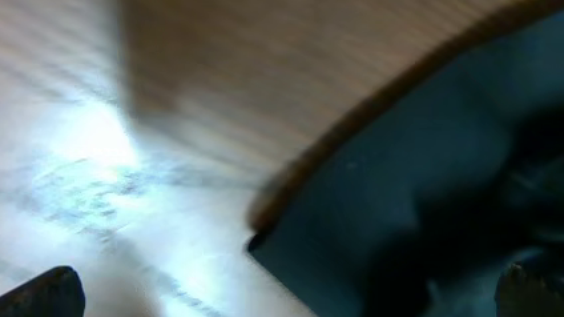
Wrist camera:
the black cloth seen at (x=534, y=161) axial distance ahead of gripper ... 10.2 cm
side offset from the fingertips to the black cloth ... right 11.3 cm
